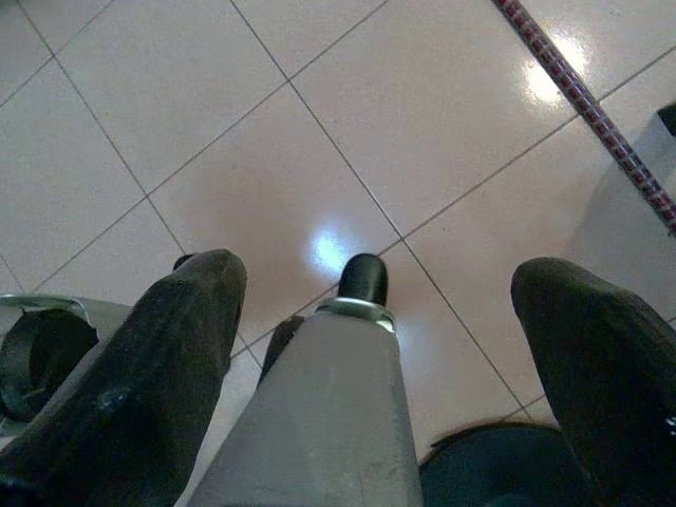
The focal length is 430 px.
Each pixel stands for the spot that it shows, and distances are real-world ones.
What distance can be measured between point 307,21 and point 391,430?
61.6 centimetres

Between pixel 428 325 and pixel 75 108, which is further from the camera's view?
pixel 75 108

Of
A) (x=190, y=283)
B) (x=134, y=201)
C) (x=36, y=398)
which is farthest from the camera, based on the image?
(x=134, y=201)

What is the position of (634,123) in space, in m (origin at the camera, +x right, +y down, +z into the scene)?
(0.389, -0.163, 0.547)

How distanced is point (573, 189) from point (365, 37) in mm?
358

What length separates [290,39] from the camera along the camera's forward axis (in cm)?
62.7

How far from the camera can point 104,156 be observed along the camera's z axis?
27.57 inches

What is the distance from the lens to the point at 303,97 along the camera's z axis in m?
0.63

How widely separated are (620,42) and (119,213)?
0.77 meters

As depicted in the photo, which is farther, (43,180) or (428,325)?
(43,180)

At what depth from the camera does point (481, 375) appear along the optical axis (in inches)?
23.54

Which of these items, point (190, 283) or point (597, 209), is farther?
point (597, 209)

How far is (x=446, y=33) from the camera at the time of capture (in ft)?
1.92

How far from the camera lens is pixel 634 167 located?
0.55 meters

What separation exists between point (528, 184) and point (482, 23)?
0.747 feet

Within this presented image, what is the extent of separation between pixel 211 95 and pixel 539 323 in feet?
2.17

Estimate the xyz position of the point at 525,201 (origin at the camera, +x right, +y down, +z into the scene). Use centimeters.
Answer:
(26.1, -6.5, 58.2)

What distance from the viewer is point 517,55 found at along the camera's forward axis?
22.36 inches

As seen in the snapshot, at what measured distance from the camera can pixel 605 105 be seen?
0.55 m

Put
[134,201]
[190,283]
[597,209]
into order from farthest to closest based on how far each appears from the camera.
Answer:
[134,201], [597,209], [190,283]

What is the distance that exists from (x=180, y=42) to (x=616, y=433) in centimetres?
74.6

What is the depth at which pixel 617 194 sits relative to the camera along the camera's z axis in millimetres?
559

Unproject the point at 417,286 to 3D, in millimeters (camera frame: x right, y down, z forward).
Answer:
(119, 56, 615)
